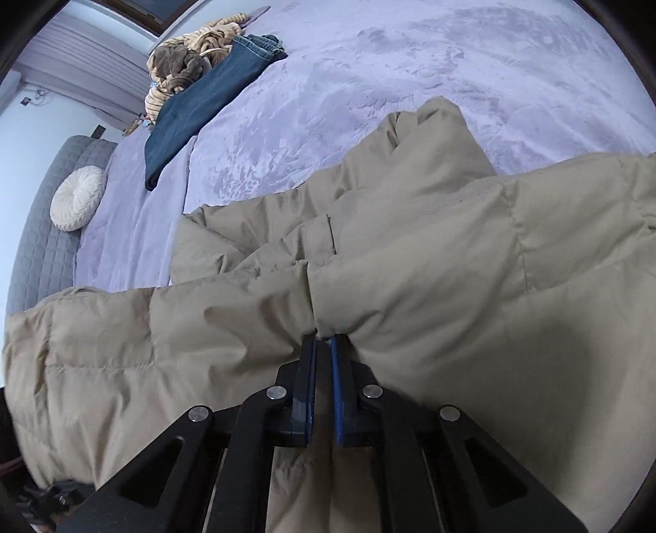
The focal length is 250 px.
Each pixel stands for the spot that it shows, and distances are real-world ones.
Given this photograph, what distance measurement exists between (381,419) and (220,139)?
451mm

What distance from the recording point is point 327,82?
0.779 ft

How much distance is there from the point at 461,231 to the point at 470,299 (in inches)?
1.01

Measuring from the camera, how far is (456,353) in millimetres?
87

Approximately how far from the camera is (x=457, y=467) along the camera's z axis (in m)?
0.04

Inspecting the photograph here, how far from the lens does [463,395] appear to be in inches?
3.28

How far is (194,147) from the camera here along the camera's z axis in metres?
0.42

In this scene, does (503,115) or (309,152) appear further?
(309,152)

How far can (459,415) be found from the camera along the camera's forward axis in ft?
0.20

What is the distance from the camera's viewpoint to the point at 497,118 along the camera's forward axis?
12.7 centimetres

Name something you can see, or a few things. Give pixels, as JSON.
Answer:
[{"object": "grey quilted headboard", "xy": [36, 229]}]

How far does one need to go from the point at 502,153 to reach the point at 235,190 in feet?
0.91

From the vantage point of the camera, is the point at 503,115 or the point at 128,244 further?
the point at 128,244

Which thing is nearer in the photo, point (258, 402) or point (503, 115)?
point (258, 402)

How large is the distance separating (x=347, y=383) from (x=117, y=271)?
2.085 feet

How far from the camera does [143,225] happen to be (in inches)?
16.67

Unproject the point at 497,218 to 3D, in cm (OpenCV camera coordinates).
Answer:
(6.7, -2.3, 7.5)

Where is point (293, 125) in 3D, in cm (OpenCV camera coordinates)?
(-3.2, -17.7, 25.3)
